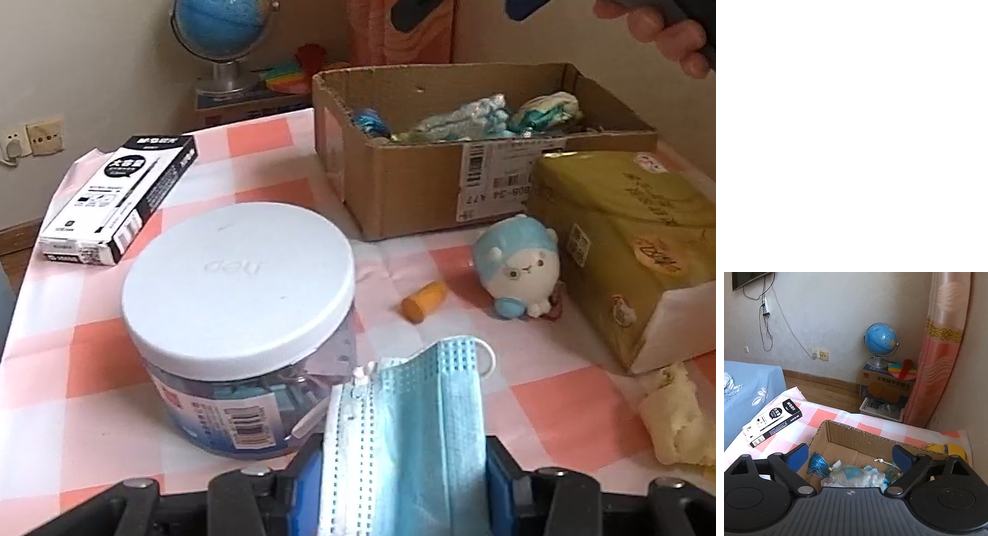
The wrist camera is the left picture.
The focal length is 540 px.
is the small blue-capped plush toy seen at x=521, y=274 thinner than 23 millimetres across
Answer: No.
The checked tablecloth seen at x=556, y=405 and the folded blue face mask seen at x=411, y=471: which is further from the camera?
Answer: the checked tablecloth
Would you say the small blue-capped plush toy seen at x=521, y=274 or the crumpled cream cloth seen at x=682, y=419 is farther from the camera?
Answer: Looks like the small blue-capped plush toy.
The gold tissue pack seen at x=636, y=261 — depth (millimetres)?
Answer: It's 242 millimetres away.
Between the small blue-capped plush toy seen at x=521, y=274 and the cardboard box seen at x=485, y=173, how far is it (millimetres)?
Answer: Somewhere around 85 millimetres.
